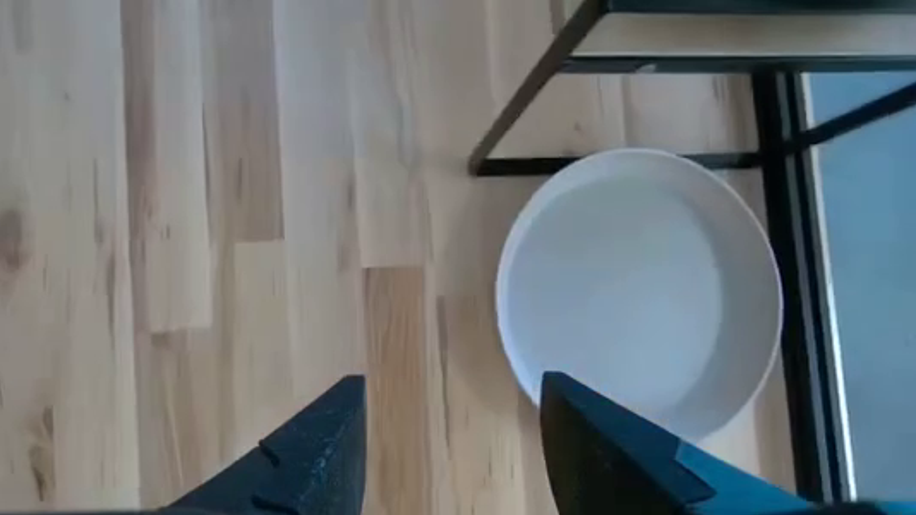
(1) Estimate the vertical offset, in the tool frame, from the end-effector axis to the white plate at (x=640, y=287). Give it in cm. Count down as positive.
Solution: +6.1
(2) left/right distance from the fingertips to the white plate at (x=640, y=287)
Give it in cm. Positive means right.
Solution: +14.0
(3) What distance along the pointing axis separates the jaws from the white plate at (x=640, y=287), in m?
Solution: 0.244
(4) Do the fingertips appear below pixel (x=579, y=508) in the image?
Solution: no
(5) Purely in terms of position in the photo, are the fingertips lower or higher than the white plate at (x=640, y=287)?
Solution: lower
